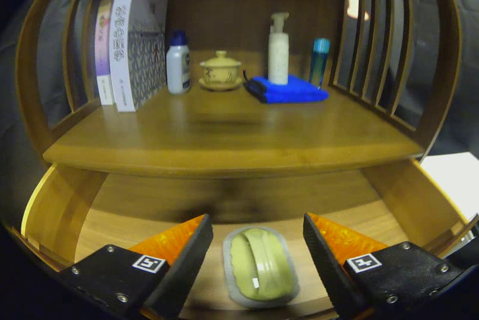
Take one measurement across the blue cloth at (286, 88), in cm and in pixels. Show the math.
Physical size ≈ 13.2 cm
Edge pixels: (248, 89), (317, 88)
Apparent size = √((317 − 248)² + (89 − 88)²) = 69 px
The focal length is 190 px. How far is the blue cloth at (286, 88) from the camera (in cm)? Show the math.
Depth = focal length × physical size / apparent size = 190 × 13.2 / 69 = 36.3 cm
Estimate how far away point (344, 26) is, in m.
0.385
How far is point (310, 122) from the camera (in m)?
0.266
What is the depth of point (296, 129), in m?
0.241
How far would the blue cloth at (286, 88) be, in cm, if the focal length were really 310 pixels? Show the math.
Depth = focal length × physical size / apparent size = 310 × 13.2 / 69 = 59.3 cm
